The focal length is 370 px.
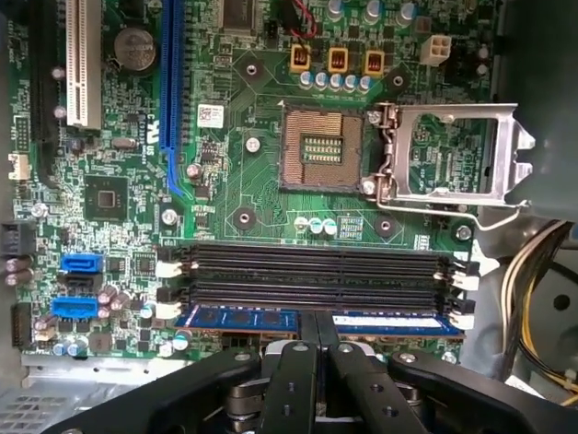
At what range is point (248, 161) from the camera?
187 mm

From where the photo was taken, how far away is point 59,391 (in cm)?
19.4

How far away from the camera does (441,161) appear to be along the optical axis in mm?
191

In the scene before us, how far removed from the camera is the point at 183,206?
188 mm

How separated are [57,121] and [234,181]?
9.2cm

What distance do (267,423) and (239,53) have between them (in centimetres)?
16.4

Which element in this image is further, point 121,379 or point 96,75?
point 121,379

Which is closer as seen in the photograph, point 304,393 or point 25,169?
point 304,393

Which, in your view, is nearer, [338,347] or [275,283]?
[338,347]

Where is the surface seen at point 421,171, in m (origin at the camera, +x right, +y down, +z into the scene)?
(0.069, -0.024, 0.191)

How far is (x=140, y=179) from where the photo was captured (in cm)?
18.6

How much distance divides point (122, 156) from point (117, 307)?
78mm

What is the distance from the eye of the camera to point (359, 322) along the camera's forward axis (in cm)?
17.4

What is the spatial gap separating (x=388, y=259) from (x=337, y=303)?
3.6 centimetres

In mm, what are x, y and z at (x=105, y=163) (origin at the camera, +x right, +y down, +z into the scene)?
(-94, -27, 185)

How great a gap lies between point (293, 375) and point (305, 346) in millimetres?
21

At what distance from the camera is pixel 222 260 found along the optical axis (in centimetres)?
18.7

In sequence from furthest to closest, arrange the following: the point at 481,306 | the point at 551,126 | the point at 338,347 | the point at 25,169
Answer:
the point at 481,306 → the point at 25,169 → the point at 551,126 → the point at 338,347

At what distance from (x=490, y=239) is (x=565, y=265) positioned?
50mm

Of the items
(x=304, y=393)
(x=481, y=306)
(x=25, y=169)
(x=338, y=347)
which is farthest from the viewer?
(x=481, y=306)

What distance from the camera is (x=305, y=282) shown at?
193 millimetres

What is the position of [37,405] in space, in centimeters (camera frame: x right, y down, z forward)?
(-12.9, 9.7, 18.3)

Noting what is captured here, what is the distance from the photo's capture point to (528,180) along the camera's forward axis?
168 millimetres
